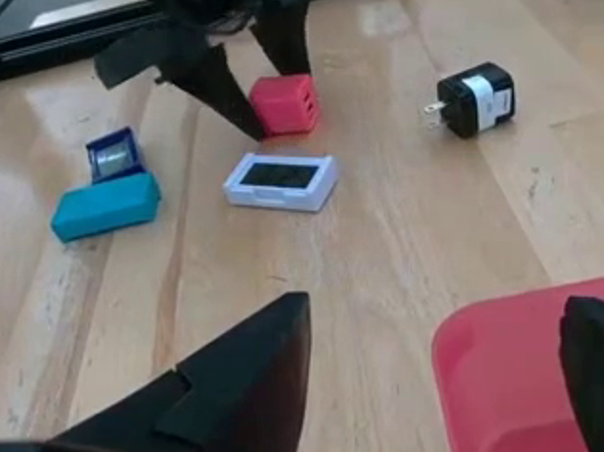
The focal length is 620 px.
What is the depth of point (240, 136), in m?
0.445
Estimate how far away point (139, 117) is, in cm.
49.9
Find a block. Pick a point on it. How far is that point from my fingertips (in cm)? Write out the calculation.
Where the fingertips would meet: pixel (432, 314), depth ~ 10.9 cm
Block: pixel (108, 205), depth ~ 38.4 cm
Ahead = object depth - fingertip depth = 38.4 - 10.9 = 27.5 cm
Right of the fingertips ~ -17.5 cm
Down from the fingertips ~ -2.1 cm
Straight-line distance = sqrt(ahead**2 + right**2 + down**2) = sqrt(27.5**2 + (-17.5)**2 + (-2.1)**2) = 32.7 cm
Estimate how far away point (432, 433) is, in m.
0.244
